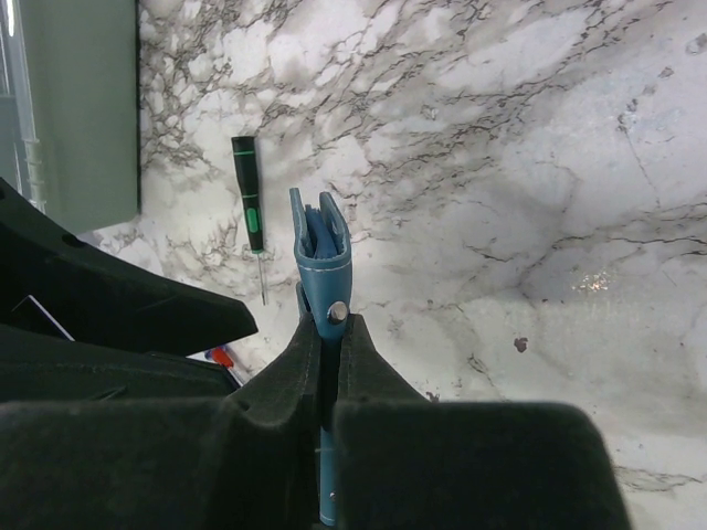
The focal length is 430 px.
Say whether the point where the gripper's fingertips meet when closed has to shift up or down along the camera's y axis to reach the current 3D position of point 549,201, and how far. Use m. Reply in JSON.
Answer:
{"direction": "up", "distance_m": 0.053}

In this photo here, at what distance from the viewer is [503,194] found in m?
0.232

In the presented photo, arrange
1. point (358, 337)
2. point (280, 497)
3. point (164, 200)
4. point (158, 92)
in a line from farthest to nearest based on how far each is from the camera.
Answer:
point (164, 200) > point (158, 92) > point (358, 337) > point (280, 497)

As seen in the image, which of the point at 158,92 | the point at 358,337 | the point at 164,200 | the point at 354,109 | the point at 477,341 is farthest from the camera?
the point at 164,200

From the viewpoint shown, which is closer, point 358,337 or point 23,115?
point 358,337

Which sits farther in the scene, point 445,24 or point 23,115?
point 23,115

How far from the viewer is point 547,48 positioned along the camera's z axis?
20.2 cm

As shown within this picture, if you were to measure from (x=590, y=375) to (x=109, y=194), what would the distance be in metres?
0.498

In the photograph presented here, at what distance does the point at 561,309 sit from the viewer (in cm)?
22.5

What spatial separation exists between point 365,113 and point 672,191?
174 millimetres

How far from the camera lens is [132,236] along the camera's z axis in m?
0.566

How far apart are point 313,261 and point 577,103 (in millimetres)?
162

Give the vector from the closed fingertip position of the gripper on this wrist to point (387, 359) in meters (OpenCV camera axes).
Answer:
(0.028, 0.047, 0.165)

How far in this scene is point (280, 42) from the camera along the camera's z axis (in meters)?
0.314

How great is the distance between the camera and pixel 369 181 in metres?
0.289

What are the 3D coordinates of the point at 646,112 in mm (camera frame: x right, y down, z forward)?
(124, -67, 182)

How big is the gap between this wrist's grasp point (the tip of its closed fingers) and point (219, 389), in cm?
4.7

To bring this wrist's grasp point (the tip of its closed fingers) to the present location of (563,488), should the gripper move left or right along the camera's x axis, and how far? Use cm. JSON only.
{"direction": "right", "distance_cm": 2.0}

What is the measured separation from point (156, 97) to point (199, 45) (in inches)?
3.88

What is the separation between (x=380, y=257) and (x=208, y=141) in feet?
0.711

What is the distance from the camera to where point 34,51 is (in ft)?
1.195

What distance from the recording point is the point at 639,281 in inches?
7.82

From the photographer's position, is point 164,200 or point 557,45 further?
point 164,200

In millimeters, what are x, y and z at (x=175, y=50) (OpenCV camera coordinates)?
(-172, -206, 405)

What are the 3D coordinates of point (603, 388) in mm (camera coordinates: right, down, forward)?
(126, 61, 219)

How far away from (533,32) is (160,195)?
417 mm

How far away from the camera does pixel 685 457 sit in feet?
0.663
